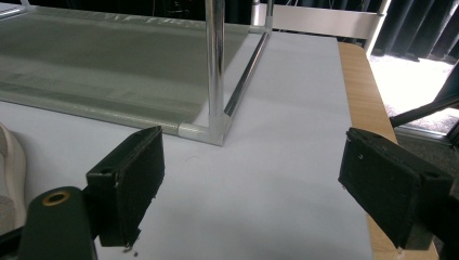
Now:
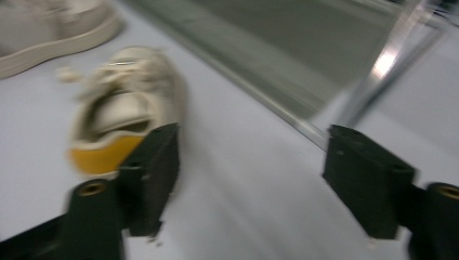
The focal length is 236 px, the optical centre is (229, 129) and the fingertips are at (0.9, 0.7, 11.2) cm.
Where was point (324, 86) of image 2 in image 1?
[192, 91]
